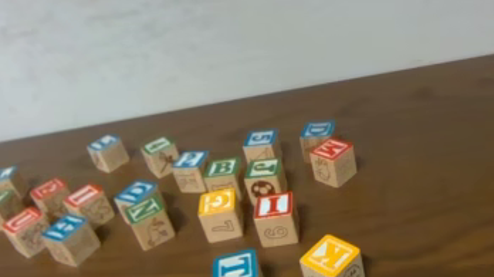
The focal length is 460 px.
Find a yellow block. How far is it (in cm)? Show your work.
Location: (334, 253)
Edge pixels: (316, 269), (345, 242)
Apparent size = sqrt((345 - 316)^2 + (269 - 242)^2) = 40 px
Real size ≈ 2.7 cm
Depth = focal length * real size / apparent size = 460 * 2.7 / 40 = 31.1 cm
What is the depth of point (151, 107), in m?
0.643
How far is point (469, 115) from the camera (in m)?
0.475
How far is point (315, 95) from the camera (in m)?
0.592
